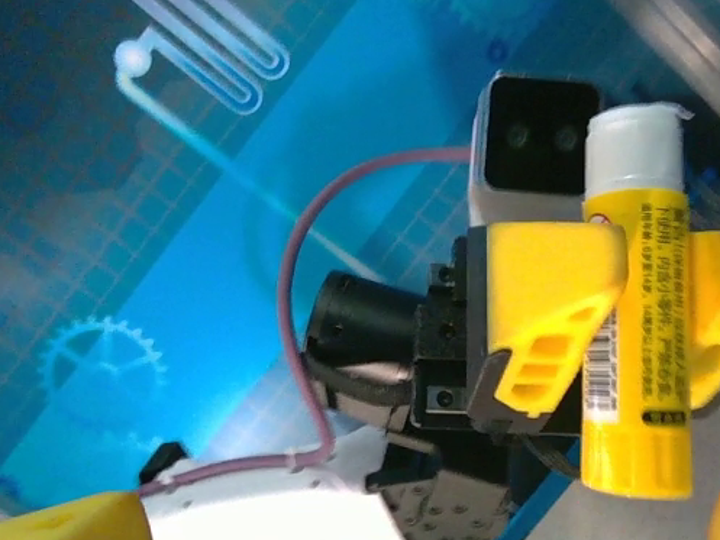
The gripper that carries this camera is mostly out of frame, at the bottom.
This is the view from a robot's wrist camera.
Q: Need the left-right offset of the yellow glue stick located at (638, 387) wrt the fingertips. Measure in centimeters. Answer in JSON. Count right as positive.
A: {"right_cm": 4.9}
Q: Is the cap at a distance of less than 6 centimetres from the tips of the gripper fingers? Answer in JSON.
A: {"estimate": false}
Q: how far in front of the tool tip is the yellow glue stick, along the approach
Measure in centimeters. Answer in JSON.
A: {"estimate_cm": 4.1}
